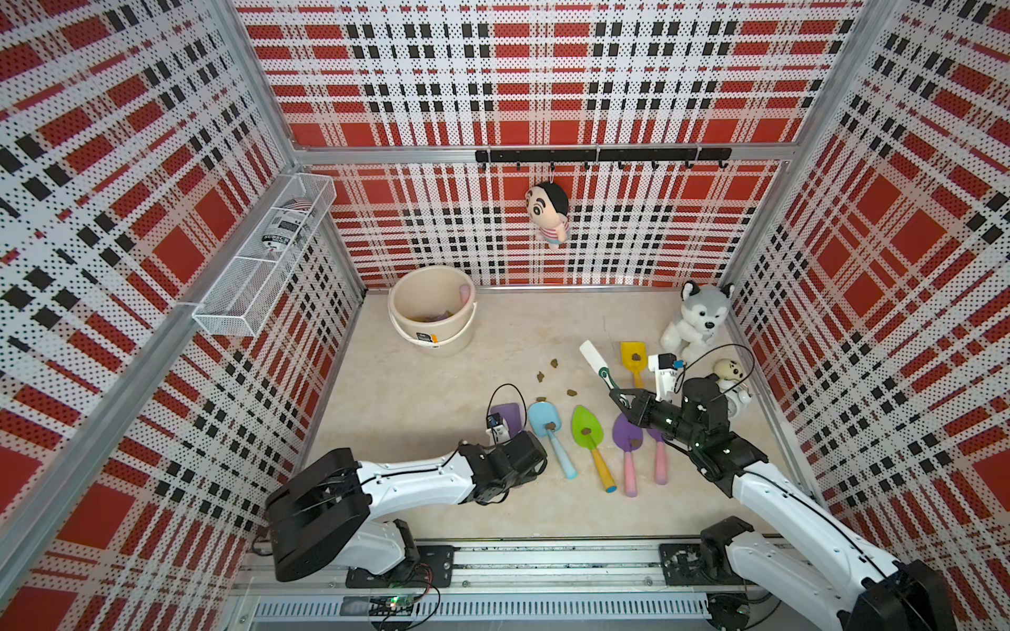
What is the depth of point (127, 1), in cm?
55.9
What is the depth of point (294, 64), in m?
0.79
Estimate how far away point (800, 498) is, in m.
0.51
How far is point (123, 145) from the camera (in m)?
0.55
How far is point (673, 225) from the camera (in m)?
1.11
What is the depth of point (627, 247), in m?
1.18
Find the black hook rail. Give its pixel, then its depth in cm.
(551, 154), 90.2 cm
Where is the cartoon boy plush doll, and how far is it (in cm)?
(547, 204), 92.0 cm
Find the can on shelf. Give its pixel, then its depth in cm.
(282, 230), 78.0 cm
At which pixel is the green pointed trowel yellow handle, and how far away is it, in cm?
(586, 426), 93.8 cm
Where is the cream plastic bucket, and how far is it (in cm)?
(423, 300), 100.4 cm
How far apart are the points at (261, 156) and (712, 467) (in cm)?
107.0
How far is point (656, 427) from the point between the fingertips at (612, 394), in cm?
12.2
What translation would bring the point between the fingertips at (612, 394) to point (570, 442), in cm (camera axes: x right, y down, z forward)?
-7.4, 13.7, 12.0
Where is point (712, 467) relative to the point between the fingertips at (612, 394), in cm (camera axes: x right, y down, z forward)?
10.7, 7.5, -21.0
